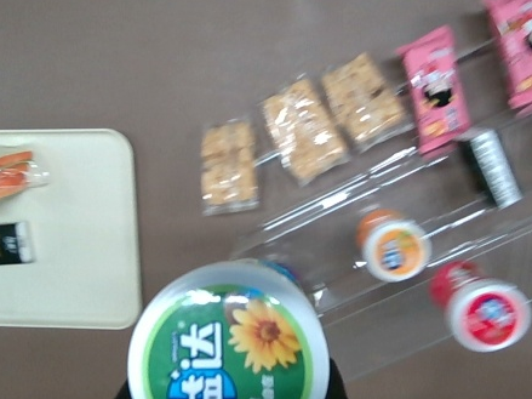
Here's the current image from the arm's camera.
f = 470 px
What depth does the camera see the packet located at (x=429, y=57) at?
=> Roughly 0.491 m from the viewpoint.
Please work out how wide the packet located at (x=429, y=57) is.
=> Probably around 0.051 m.
